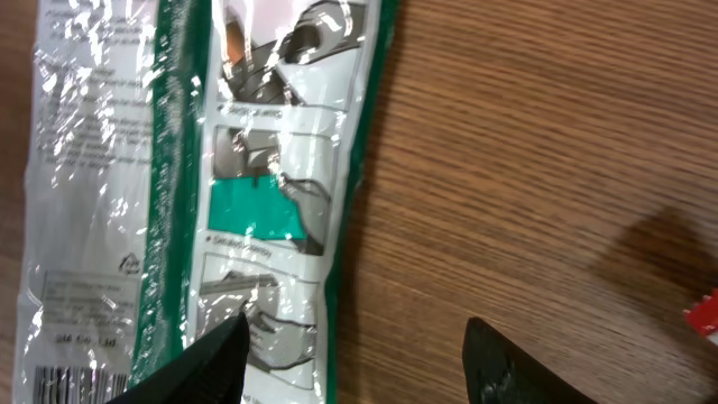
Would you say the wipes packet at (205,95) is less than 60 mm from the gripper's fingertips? no
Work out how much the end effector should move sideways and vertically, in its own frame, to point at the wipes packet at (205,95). left: 53 mm and up: 52 mm
